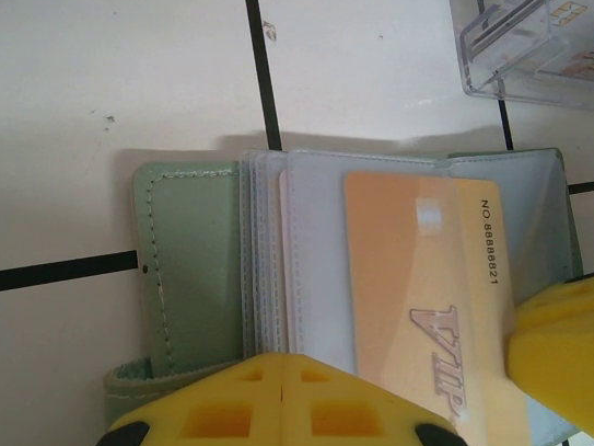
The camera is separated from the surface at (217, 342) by 96 millimetres.
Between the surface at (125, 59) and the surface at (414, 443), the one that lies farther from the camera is the surface at (125, 59).
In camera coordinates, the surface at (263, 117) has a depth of 114 millimetres.
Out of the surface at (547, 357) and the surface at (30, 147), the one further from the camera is the surface at (547, 357).
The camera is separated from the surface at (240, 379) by 79 millimetres.
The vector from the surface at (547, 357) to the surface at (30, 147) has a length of 132 millimetres.
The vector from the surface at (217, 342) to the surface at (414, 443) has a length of 49 millimetres.
